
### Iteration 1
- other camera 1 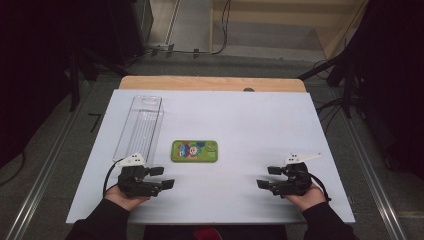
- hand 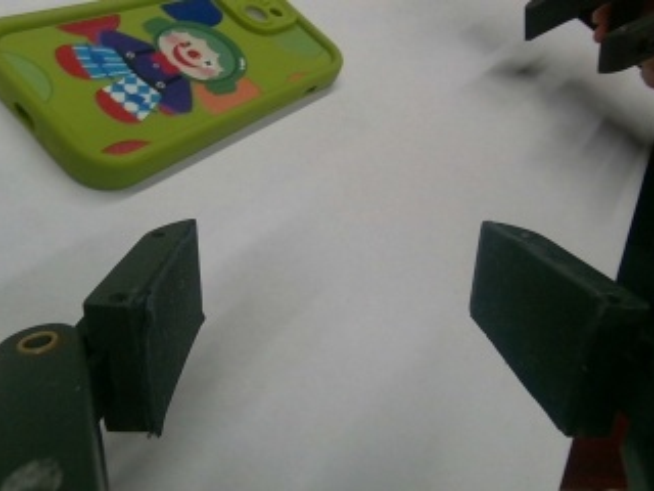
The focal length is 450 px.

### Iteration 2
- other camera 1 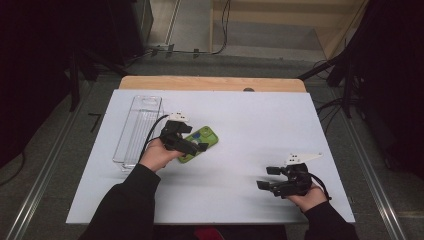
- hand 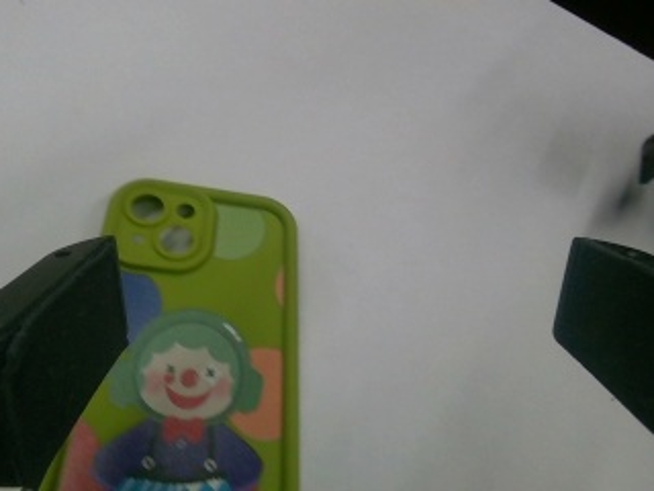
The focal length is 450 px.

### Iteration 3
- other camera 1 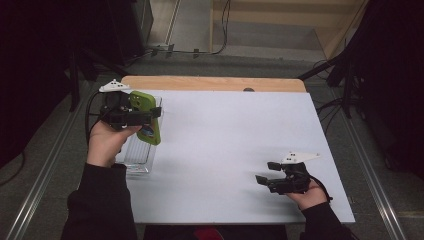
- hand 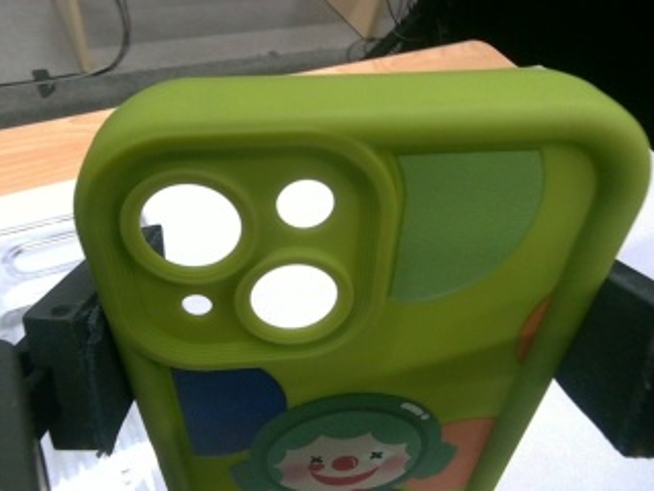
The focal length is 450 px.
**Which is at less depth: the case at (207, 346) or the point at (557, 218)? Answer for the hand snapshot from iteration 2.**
case at (207, 346)

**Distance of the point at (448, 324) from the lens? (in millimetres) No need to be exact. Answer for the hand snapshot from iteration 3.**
80

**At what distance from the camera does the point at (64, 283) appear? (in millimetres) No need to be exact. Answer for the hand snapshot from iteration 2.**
69

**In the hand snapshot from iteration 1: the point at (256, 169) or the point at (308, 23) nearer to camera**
point at (256, 169)

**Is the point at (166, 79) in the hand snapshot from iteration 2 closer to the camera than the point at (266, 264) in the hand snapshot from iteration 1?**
no

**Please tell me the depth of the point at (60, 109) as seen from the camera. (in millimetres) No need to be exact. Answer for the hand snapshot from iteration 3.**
1346

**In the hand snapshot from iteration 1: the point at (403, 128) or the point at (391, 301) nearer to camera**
point at (391, 301)

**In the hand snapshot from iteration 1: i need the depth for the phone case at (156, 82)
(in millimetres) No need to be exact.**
170

